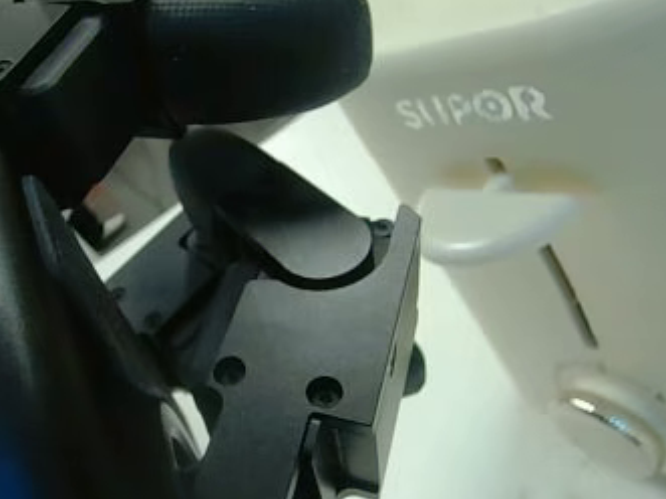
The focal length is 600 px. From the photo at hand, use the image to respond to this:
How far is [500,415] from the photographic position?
244mm

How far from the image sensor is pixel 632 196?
12.4 cm

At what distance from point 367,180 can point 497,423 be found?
0.783ft

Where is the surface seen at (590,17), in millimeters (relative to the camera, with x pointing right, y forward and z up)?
(38, 105, 35)

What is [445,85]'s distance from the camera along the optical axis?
0.432 ft

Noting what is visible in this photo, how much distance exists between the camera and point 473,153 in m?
0.14

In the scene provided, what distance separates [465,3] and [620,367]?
9.5cm

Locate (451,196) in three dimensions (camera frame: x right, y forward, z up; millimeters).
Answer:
(26, 147, 12)

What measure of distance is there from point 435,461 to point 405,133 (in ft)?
0.48

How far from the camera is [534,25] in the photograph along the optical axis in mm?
112

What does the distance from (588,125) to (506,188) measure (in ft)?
0.08

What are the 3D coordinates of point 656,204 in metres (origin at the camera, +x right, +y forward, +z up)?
(0.057, 0.122, 0.008)

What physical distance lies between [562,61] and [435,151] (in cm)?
4.1

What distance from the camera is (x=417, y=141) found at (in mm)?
151

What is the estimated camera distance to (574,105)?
11.7 centimetres

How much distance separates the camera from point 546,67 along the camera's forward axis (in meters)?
0.12

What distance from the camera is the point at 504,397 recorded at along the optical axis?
0.25 meters
